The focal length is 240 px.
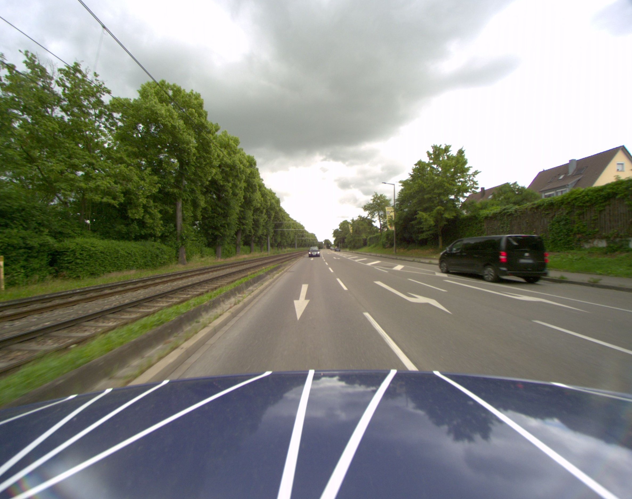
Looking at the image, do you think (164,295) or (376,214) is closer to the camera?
(164,295)

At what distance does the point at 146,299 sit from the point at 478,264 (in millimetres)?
13317

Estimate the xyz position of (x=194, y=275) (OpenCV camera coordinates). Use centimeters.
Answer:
(-860, 181, 1699)

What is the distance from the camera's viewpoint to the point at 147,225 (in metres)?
17.3

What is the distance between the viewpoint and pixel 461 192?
23.6 m

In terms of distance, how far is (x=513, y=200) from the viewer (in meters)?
21.9

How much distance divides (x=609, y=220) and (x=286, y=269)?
706 inches

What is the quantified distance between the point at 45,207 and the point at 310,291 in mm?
14596

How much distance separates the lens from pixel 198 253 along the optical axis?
24205mm

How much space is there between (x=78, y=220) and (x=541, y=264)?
2571 cm

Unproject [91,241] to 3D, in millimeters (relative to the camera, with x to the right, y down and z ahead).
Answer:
(-12796, -437, 13571)

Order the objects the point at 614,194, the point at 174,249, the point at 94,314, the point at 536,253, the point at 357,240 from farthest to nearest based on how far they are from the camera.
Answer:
the point at 357,240 → the point at 174,249 → the point at 614,194 → the point at 536,253 → the point at 94,314

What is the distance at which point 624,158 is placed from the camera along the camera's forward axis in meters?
33.0

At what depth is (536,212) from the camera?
54.3ft

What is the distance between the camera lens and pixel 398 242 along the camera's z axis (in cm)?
4081

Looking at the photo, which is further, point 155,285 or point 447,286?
point 155,285

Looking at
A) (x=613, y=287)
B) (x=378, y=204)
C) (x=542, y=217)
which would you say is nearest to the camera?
(x=613, y=287)

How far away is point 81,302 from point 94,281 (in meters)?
5.30

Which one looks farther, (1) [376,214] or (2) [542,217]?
(1) [376,214]

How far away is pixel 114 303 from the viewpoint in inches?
327

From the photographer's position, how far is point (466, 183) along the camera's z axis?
81.9ft

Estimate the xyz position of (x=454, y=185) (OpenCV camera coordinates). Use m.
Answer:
(13.67, -6.28, 24.20)

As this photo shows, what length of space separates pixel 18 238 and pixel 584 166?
59.1 meters
